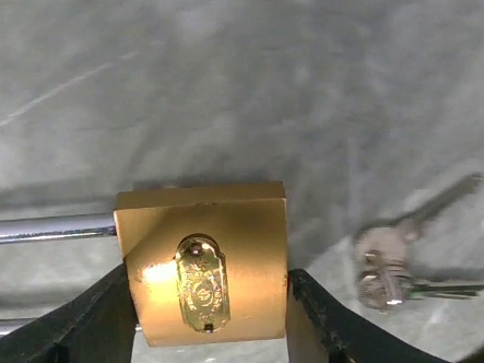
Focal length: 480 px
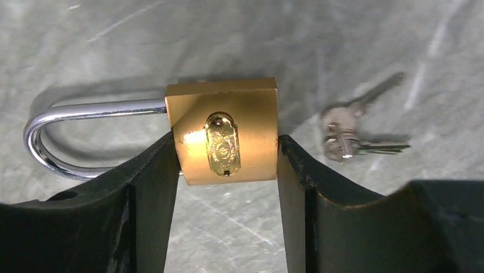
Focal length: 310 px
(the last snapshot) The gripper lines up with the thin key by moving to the right.
